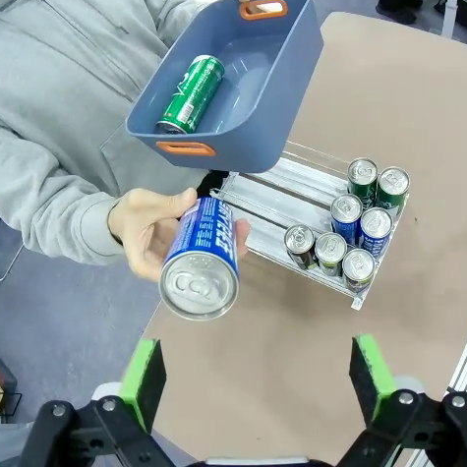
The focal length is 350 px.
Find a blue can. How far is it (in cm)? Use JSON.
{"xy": [347, 206], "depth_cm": 55.5}
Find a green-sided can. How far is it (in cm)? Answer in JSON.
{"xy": [392, 189], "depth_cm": 54.5}
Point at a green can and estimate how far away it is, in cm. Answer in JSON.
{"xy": [196, 88], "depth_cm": 48.0}
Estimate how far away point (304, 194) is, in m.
0.728
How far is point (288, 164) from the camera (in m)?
0.760
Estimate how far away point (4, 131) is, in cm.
46.4
